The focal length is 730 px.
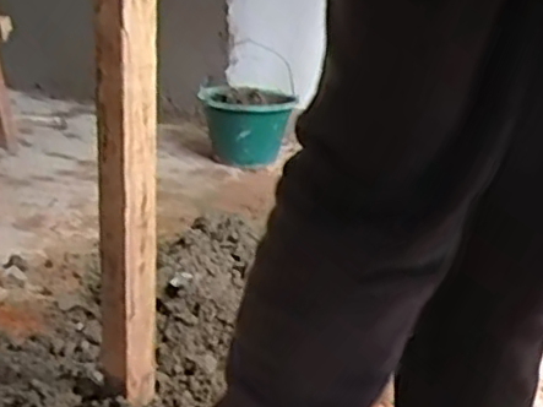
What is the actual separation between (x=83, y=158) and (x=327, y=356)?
5.163 ft

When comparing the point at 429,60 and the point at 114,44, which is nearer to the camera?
the point at 429,60

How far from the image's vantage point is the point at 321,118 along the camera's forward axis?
36.1 centimetres

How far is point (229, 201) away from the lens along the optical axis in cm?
169.9

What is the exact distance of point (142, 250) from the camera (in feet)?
2.63

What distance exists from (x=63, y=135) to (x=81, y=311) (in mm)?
978

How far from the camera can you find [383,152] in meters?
0.35

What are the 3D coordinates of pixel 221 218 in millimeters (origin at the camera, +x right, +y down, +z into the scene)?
(-80, 24, 1166)

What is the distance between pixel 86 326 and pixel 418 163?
803mm

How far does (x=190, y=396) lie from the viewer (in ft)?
2.90

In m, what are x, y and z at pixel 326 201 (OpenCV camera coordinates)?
(0.028, -0.001, 0.366)

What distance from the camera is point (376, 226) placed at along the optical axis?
0.36m

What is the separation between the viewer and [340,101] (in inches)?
13.85

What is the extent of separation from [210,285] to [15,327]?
282 mm

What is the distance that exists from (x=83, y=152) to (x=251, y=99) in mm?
452

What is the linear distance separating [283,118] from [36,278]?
0.85 m

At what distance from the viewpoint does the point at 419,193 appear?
35.3 centimetres

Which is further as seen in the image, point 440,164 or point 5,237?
point 5,237

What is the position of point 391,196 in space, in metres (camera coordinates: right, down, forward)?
(0.059, -0.003, 0.354)

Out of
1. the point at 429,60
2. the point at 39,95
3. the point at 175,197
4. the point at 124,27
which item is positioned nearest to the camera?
the point at 429,60

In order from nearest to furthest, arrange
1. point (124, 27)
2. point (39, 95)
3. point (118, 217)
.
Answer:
point (124, 27) → point (118, 217) → point (39, 95)

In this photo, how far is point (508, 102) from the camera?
34.3 centimetres

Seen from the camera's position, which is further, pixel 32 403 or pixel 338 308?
pixel 32 403
